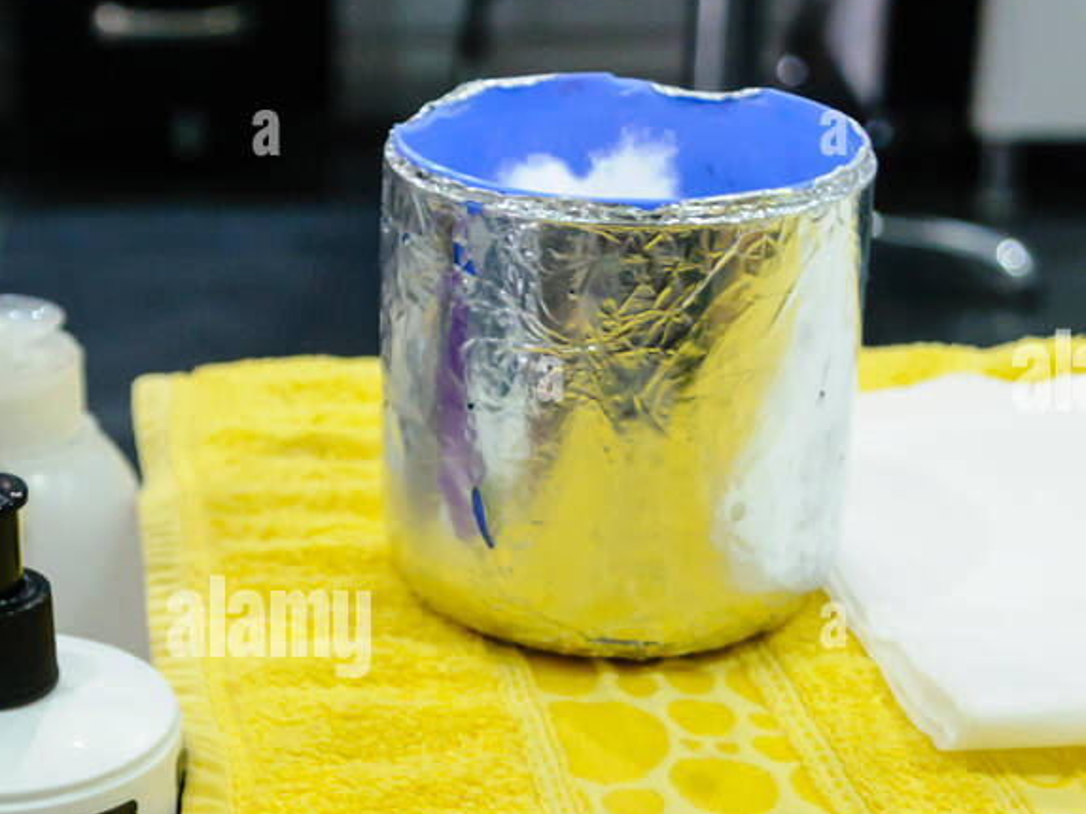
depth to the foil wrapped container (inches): 35.7
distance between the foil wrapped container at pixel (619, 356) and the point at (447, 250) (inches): 2.0
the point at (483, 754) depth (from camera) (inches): 36.5
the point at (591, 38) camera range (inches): 137.7
